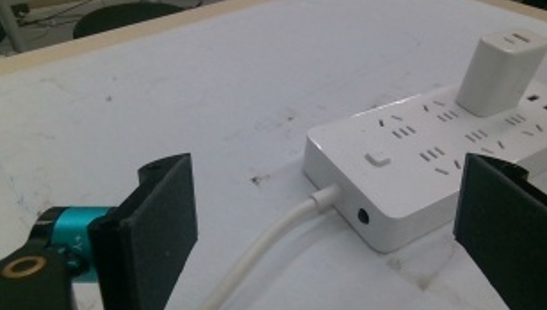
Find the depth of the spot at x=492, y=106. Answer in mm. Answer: 264 mm
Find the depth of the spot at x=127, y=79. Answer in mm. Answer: 351 mm
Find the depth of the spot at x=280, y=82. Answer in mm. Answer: 353 mm
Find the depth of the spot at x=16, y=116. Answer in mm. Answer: 304 mm
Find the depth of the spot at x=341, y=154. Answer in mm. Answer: 230 mm
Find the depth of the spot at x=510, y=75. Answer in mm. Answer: 250 mm
